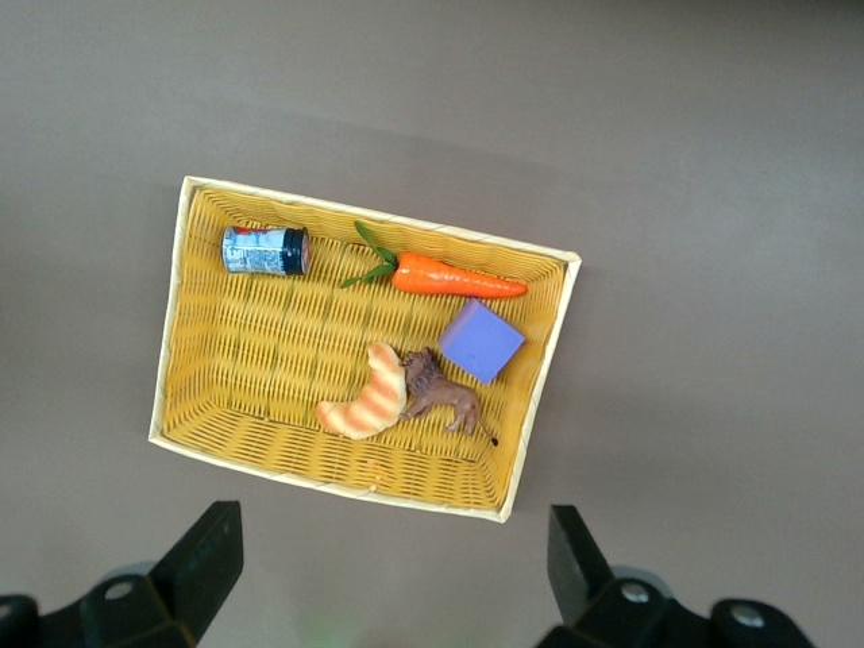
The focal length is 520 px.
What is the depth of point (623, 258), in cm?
56.9
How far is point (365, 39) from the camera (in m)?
0.536
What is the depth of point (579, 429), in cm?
60.0
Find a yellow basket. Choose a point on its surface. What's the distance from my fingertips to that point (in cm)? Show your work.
Where the fingertips would meet: at (401, 516), depth ≈ 16.4 cm
Yellow basket: at (176, 338), depth ≈ 53.2 cm
Forward = object depth - fingertip depth = 53.2 - 16.4 = 36.8 cm
Right of the fingertips ≈ -25.4 cm
Down from the fingertips ≈ -4.7 cm
Straight-line distance = √(forward² + right² + down²) = √(36.8² + (-25.4)² + (-4.7)²) = 45.0 cm
